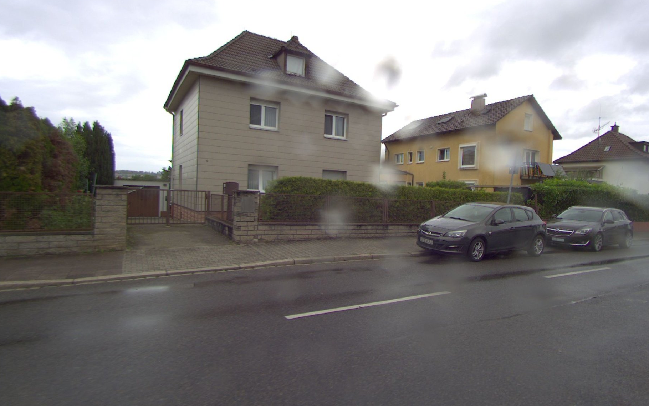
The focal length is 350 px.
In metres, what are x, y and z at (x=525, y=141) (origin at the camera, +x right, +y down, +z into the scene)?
(16.03, -4.69, 27.84)

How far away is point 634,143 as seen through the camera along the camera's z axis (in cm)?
3881

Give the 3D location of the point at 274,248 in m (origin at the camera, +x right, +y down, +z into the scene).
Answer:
(-1.29, 1.14, 9.14)

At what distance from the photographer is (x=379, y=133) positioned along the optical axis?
756 inches

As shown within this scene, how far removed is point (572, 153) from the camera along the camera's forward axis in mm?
41998

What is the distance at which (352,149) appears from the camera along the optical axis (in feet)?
60.7

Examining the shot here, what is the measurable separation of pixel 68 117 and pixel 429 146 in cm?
2875

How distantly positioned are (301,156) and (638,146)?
4223 centimetres

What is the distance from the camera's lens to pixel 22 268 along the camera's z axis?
20.9 ft

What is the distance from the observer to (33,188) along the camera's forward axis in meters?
7.71

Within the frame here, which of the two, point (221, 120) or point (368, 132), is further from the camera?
point (368, 132)

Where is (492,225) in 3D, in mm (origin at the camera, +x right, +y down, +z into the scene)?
(4611, 595, 9563)

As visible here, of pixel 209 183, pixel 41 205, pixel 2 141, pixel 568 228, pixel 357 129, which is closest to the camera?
pixel 2 141

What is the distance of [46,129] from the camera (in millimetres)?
9459

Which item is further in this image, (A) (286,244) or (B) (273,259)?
(A) (286,244)

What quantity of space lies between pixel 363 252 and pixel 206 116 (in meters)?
9.47

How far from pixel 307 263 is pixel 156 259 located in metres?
3.27

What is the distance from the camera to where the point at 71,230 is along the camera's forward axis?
7808mm

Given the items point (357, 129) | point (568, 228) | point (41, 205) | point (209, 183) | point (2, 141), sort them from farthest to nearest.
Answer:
point (357, 129)
point (209, 183)
point (568, 228)
point (41, 205)
point (2, 141)

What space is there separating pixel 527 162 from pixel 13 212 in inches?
1237

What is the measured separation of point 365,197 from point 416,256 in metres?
3.56

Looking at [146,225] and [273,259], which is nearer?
[273,259]

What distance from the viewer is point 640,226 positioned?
23.0 metres
